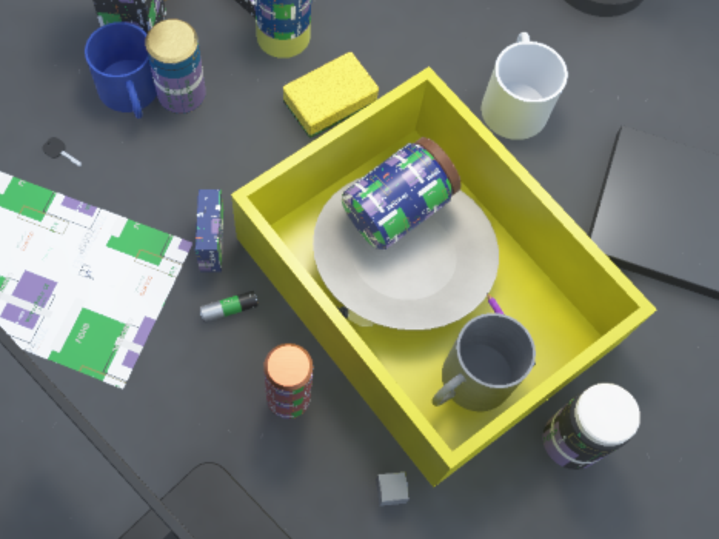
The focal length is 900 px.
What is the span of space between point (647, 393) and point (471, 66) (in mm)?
505

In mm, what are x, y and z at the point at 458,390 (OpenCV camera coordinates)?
(114, 141, 1058)

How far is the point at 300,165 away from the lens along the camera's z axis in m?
1.086

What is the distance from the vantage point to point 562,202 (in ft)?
3.992

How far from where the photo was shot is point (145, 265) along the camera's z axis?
44.78 inches

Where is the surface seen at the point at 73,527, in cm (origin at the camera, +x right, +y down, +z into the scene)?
(-33.0, 29.7, 100.4)

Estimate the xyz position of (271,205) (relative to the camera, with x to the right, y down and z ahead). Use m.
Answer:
(-0.110, -0.079, 1.121)

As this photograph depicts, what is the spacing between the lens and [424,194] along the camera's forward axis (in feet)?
3.560

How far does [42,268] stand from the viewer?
44.30 inches

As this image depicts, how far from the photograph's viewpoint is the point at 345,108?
121.6cm

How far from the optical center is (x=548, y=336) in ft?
3.732

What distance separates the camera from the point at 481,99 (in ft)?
4.171

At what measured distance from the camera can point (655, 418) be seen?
110.9 cm

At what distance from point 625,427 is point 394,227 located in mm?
343
